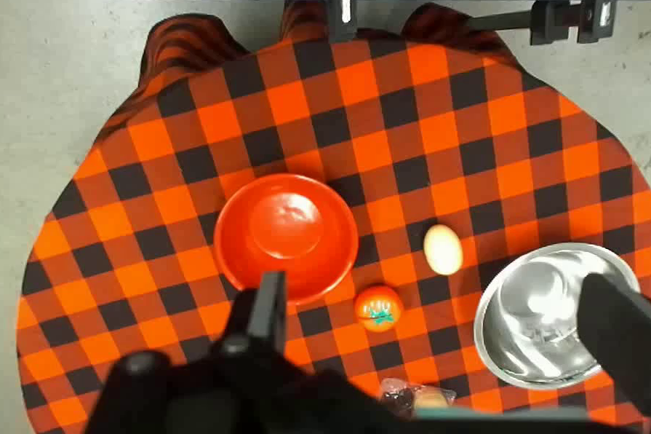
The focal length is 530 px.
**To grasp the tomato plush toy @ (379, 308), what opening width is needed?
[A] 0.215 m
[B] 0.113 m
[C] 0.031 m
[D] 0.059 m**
D

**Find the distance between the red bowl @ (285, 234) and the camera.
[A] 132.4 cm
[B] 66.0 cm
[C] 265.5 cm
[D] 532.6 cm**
B

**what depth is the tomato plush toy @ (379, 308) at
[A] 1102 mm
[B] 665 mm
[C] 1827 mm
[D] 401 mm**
B

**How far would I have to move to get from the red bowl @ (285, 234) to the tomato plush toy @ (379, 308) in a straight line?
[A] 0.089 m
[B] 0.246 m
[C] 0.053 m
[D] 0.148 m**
D

